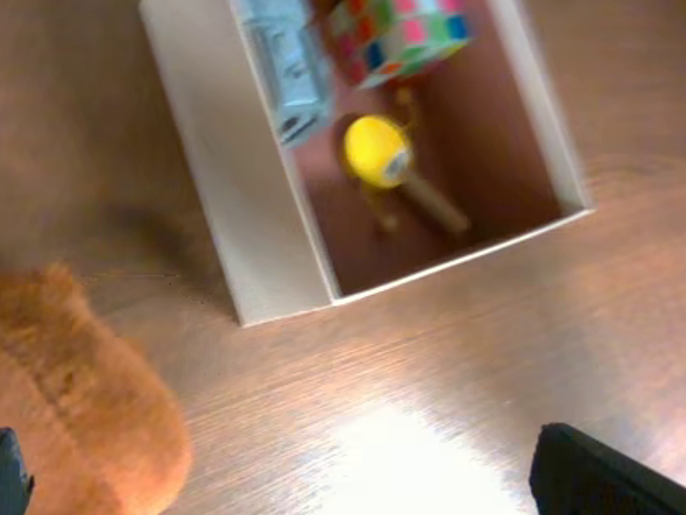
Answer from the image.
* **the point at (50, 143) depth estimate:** 9.9 inches
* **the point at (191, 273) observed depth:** 10.9 inches
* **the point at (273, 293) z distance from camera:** 9.7 inches
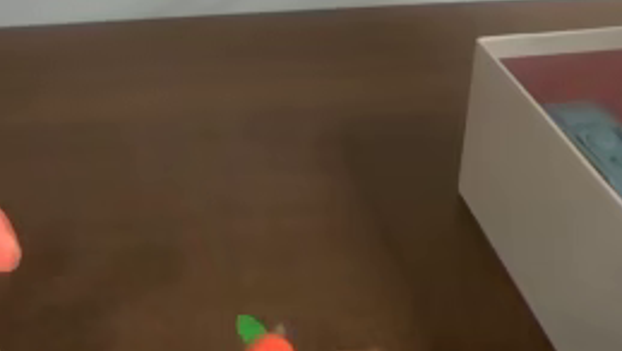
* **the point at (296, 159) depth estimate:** 17.8 inches
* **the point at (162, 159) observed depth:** 17.8 inches
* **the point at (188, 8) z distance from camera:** 24.2 inches
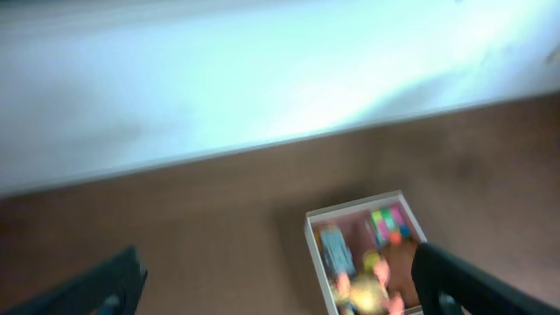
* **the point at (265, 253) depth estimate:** 22.9 inches
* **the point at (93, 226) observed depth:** 24.6 inches
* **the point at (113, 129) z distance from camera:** 23.1 inches
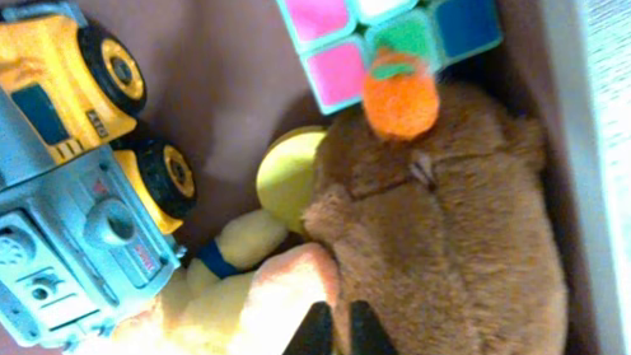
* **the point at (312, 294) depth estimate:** 4.8 inches
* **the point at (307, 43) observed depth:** 4.6 inches
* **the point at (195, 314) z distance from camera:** 6.0 inches
